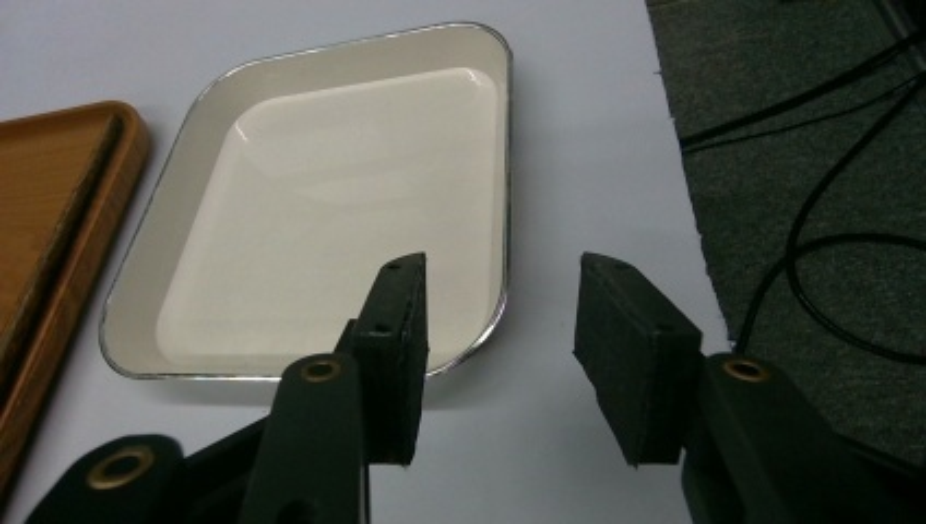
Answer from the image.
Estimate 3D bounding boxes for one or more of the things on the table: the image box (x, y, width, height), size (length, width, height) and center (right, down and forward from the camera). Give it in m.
- white metal tray: [100, 24, 411, 354]; [0.148, 0.144, 0.015]; [-0.056, -0.028, 0.187] m

